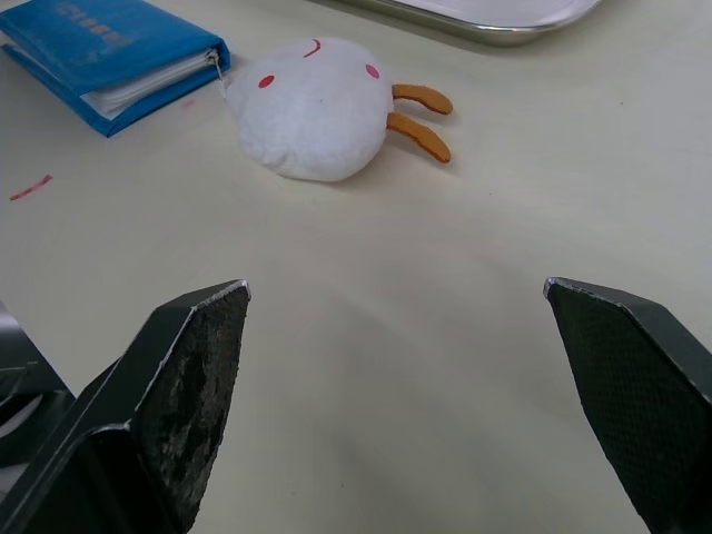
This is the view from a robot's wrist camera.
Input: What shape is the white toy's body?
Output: It is round, like a ball.
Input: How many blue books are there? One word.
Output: One
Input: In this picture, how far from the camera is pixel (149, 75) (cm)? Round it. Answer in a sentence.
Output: Seen from the camera, pixel (149, 75) lies at a depth of 25 cm.
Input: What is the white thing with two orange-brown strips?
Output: A plush toy
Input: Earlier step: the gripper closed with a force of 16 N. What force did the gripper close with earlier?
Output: The gripper closed with a force of 16 N.
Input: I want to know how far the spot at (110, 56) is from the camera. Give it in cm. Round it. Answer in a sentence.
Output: The distance between the lens and the spot at (110, 56) is 26 cm.
